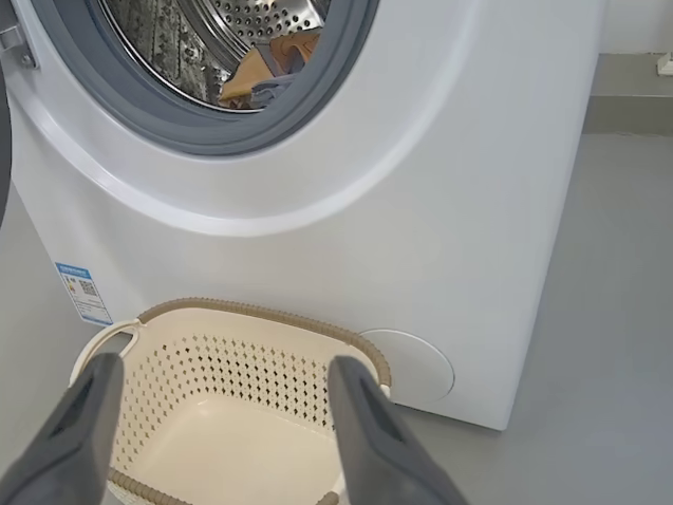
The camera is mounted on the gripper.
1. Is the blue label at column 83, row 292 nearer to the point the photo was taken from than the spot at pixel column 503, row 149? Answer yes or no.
No
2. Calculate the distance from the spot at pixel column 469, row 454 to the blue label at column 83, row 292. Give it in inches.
19.7
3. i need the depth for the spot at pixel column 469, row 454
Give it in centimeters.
51.9
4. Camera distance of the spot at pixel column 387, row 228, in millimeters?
433
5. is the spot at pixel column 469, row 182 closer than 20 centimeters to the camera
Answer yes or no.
No
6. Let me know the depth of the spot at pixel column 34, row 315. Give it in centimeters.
74.1
